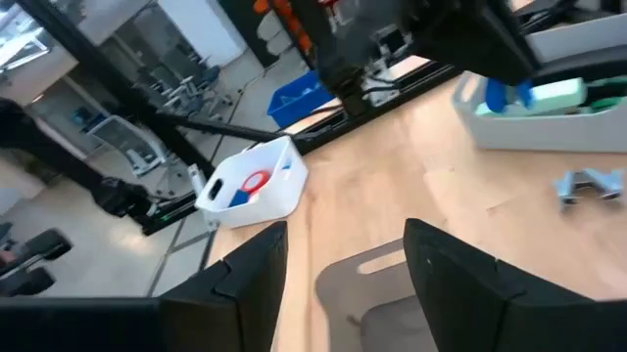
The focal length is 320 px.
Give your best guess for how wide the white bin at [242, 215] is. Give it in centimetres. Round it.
22 cm.
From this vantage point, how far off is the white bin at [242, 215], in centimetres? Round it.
59 cm.
